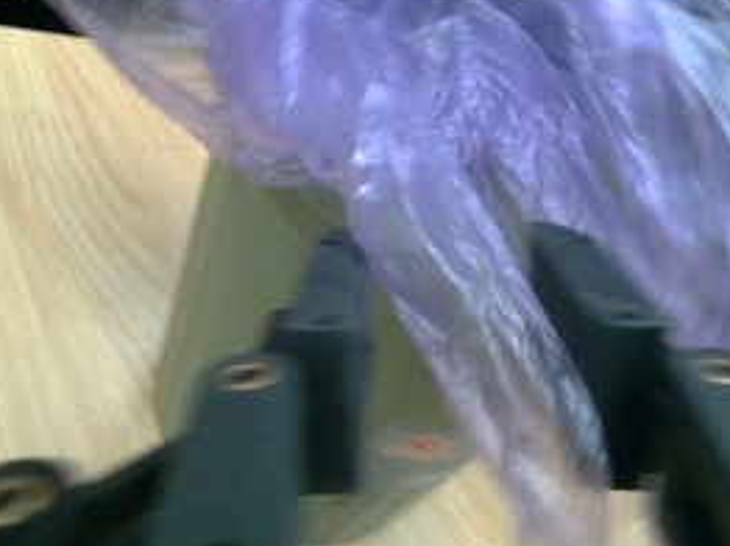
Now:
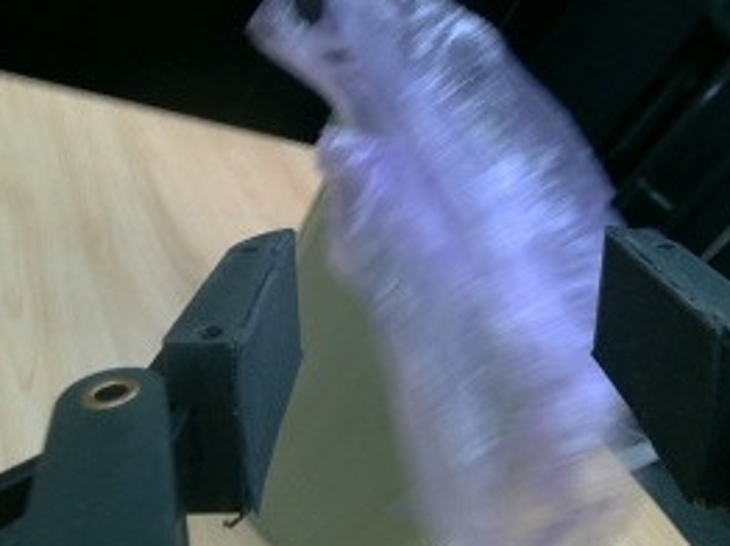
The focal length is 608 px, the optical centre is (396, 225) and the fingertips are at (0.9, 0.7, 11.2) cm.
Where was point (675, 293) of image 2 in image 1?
[566, 286]
